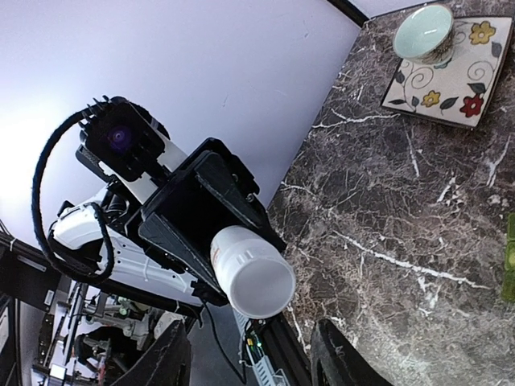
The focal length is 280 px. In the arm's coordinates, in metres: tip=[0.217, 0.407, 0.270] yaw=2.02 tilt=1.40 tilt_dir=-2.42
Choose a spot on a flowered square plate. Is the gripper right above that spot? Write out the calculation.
Flowered square plate: at (451, 92)
Going straight down, the gripper lands at: (464, 345)
Offset right in the image ~ 0.155 m (measured in the arm's xy plane; from this camera angle, the point appears left of the landing spot)
Offset up in the image ~ 0.293 m
Image right, in the arm's axes = (cos(yaw), sin(yaw)) = (cos(2.02), sin(2.02)) = (-0.434, 0.901)
Image up, in the arm's axes = (-sin(yaw), cos(yaw)) = (-0.901, -0.434)
Move = offset right * image right + offset up * image up = 0.155 * (-0.434, 0.901) + 0.293 * (-0.901, -0.434) = (-0.331, 0.012) m
New position = tip + move = (0.217, 0.407) + (-0.331, 0.012) = (-0.114, 0.419) m
Distance to move = sqrt((-0.331)**2 + 0.012**2) = 0.331 m
Lined up (within 0.02 m)? 0.331 >= 0.02, so no
